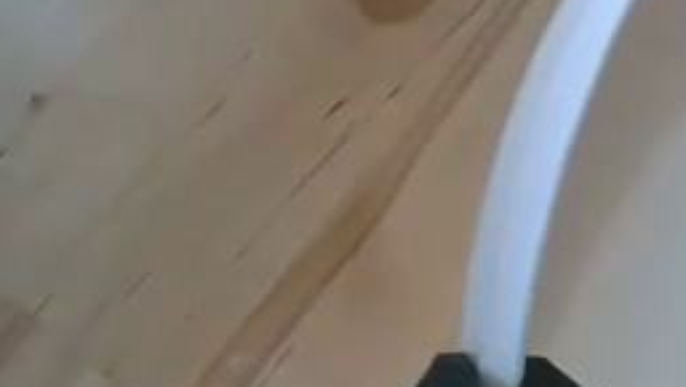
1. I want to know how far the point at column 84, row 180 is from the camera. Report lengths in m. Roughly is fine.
0.16 metres.
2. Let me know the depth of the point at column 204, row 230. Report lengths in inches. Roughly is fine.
7 inches.
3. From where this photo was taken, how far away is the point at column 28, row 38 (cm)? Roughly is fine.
16 centimetres.
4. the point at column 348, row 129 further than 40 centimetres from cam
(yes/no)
No.
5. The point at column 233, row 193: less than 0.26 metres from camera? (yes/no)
Yes.
